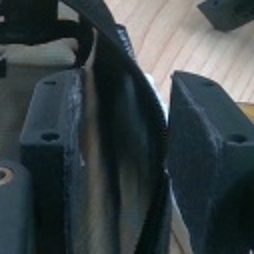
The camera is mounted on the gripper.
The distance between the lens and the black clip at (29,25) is 20.1cm.
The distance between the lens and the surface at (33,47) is 22.0cm.
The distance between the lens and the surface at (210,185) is 8.0cm.
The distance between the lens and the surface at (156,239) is 9.1cm.
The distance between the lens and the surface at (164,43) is 25.1cm.
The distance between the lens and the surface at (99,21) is 15.7cm.
